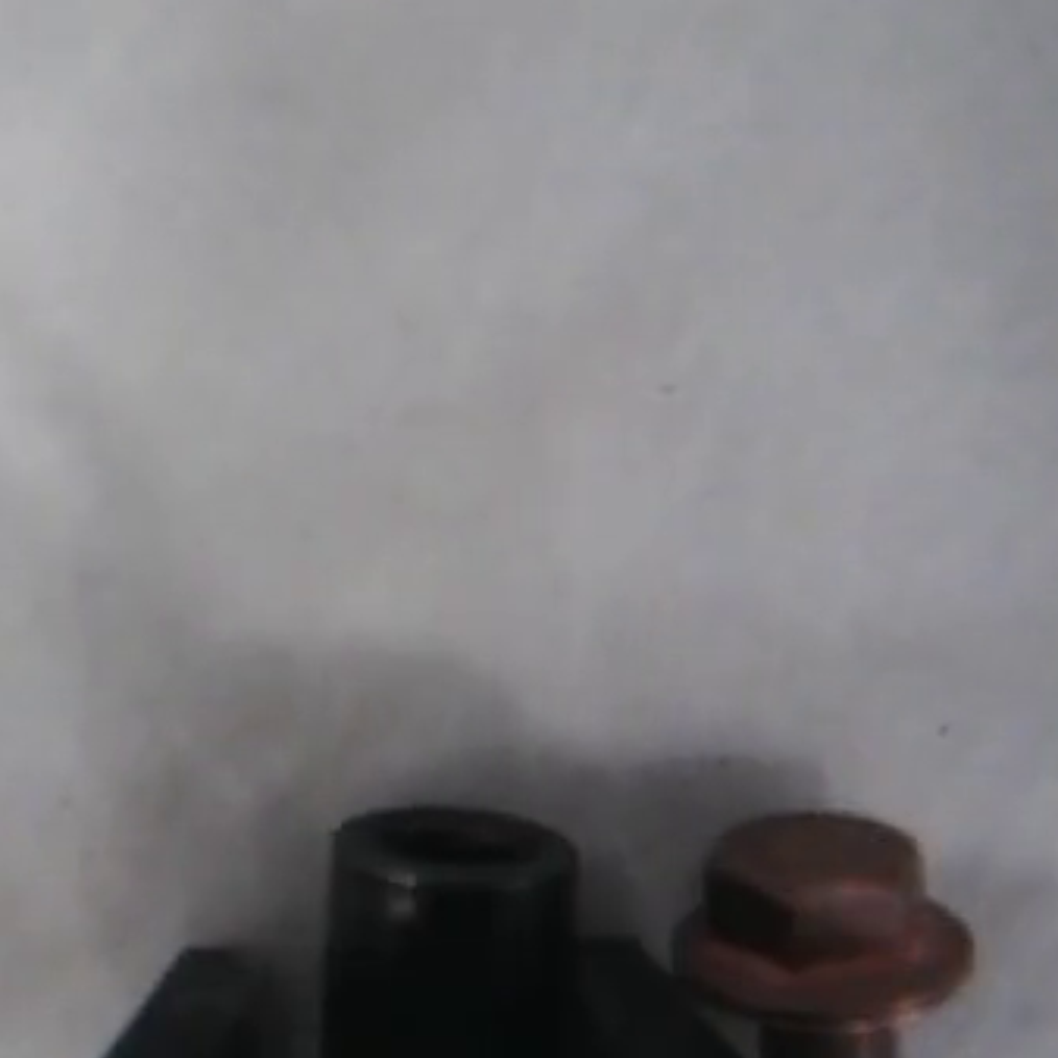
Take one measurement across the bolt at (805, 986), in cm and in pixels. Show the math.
Physical size ~ 1.6 cm
Endpoints: (677, 949), (908, 1016)
Apparent size = sqrt((908 - 677)**2 + (1016 - 949)**2) = 241 px
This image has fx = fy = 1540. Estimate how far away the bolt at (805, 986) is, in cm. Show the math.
Depth = focal length * physical size / apparent size = 1540 * 1.6 / 241 = 10.2 cm
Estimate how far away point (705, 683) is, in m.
0.117
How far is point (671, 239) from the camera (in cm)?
11.2
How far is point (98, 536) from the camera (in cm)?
11.5
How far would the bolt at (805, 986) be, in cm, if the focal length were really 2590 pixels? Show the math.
Depth = focal length * physical size / apparent size = 2590 * 1.6 / 241 = 17.2 cm
